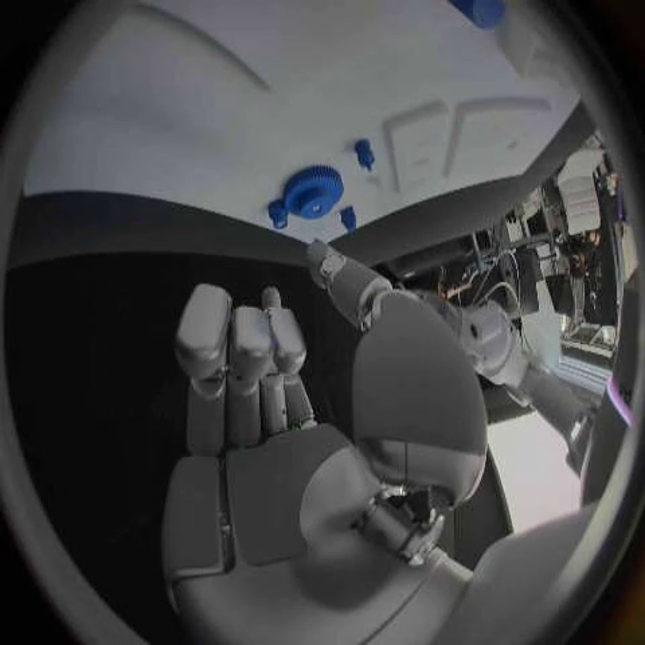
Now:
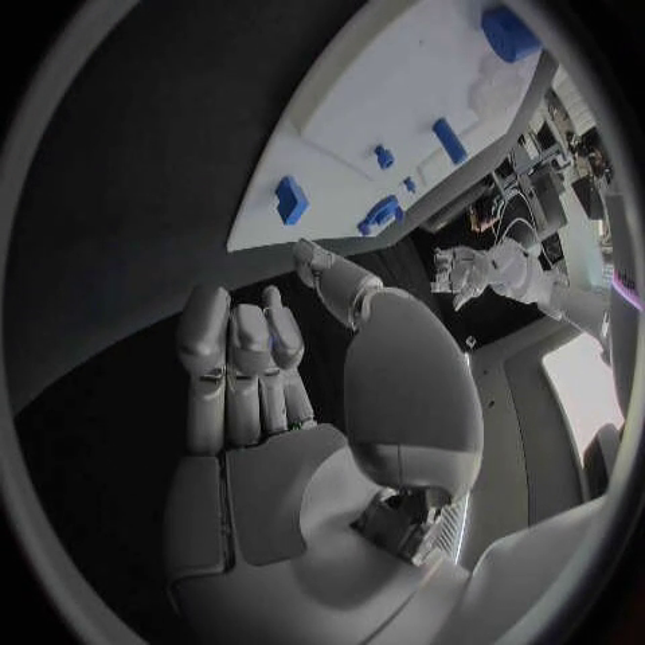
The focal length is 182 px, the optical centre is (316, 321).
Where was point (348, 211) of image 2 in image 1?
[239, 152]
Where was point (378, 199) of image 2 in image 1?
[308, 155]
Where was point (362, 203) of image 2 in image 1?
[268, 145]
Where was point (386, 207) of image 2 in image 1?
[322, 177]
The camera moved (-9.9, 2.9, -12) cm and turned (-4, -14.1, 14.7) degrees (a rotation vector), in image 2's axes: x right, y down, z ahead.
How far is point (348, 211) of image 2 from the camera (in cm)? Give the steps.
Same point in image 1: (239, 152)
Lens distortion: too large to triangulate
Estimated depth ≈ 23.3 cm
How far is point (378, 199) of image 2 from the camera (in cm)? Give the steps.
Same point in image 1: (308, 155)
Lens distortion: too large to triangulate
Estimated depth ≈ 24.3 cm
